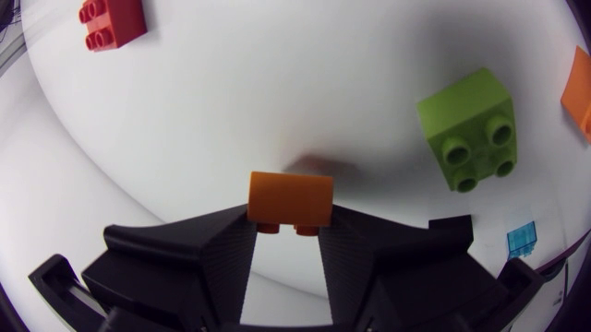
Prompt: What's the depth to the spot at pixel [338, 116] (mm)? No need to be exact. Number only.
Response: 78

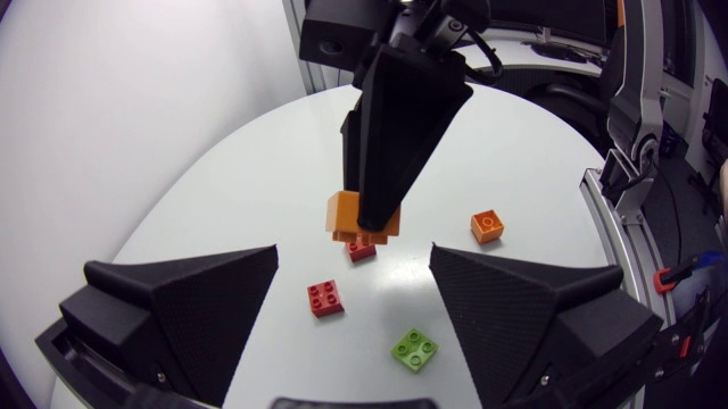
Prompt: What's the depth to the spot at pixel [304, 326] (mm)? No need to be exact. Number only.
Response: 244

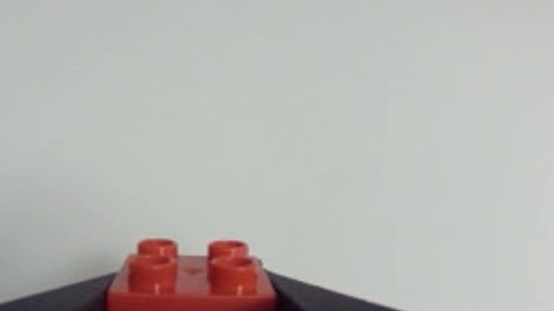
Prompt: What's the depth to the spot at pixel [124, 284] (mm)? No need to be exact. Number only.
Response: 96

